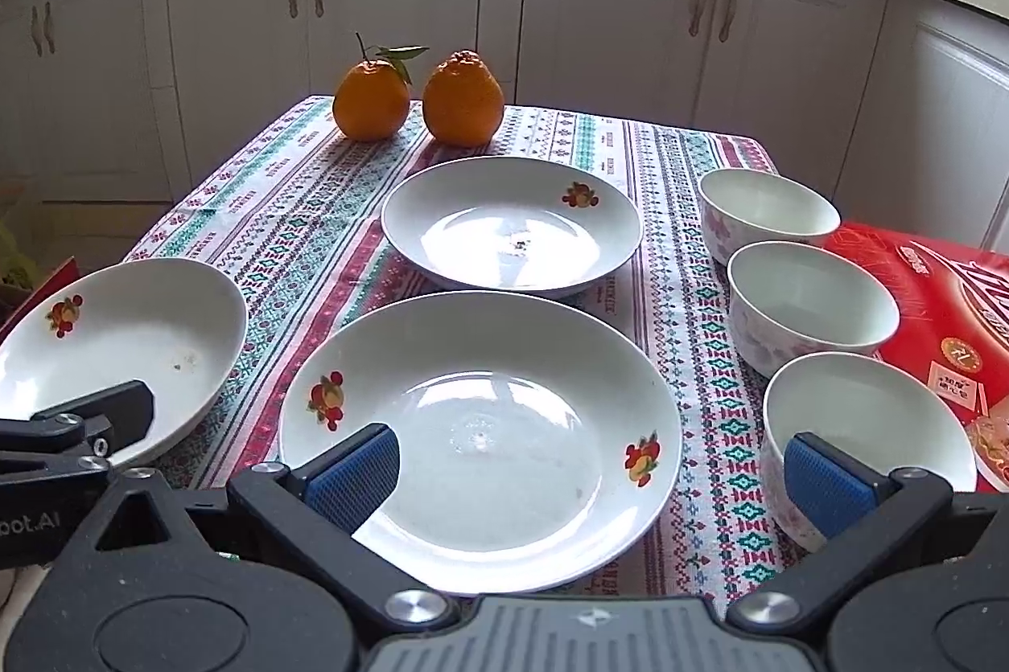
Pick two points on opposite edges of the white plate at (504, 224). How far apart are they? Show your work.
Real size ≈ 18.0 cm
Edges: (381, 214), (642, 235)
Size in the image = √((642 - 381)² + (235 - 214)²) = 262 px
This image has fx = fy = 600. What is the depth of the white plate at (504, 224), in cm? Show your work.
Depth = focal length × real size / size in the image = 600 × 18.0 / 262 = 41.2 cm
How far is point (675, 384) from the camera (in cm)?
33.5
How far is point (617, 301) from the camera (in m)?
0.394
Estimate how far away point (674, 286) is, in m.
0.416
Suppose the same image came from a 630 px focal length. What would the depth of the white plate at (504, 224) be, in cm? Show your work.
Depth = focal length × real size / size in the image = 630 × 18.0 / 262 = 43.3 cm
